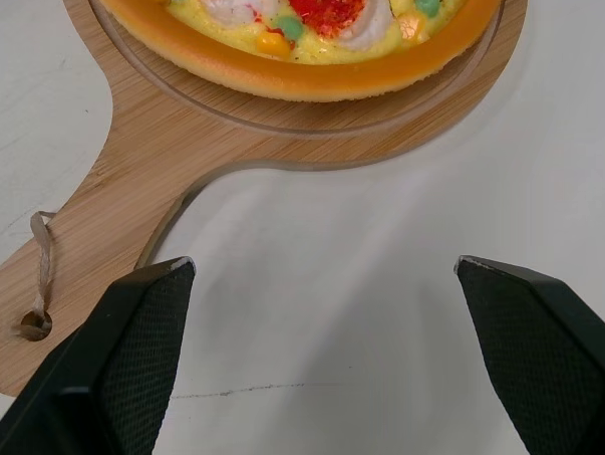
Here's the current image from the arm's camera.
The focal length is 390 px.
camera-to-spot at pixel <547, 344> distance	0.069 m
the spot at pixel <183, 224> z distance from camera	0.137 m
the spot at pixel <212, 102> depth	0.137 m
